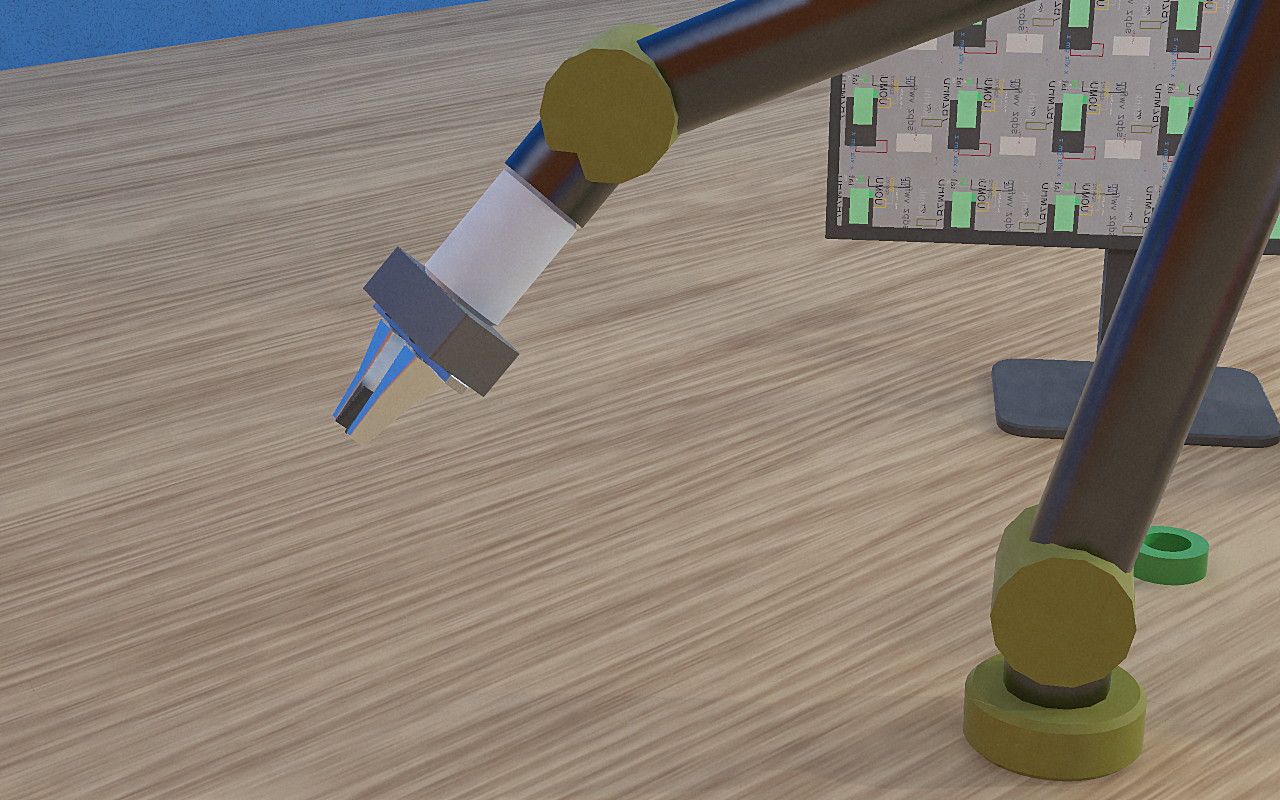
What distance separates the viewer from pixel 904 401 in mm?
1734

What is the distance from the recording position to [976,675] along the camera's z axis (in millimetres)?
1200

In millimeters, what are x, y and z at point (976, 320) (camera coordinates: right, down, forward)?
(308, -73, 1941)

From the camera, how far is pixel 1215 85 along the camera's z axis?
1.051 m

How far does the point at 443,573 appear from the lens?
1.412 meters

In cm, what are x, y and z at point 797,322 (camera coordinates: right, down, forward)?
(14.4, -7.1, 193.3)

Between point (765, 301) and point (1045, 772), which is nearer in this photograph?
point (1045, 772)

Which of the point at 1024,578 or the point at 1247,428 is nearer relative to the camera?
the point at 1024,578

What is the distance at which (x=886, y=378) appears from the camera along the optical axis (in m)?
1.788

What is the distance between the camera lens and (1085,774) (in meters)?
1.153

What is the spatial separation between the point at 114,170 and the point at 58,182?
3.04 inches

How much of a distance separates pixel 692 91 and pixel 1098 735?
414mm

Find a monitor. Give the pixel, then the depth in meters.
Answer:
[1037, 165], 1.663 meters

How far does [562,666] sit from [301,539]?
26.7 centimetres

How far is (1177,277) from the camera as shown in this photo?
1.073 meters

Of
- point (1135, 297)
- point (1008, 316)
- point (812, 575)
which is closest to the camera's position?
point (1135, 297)

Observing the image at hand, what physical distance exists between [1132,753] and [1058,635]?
8.9 cm

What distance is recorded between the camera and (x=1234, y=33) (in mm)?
1042
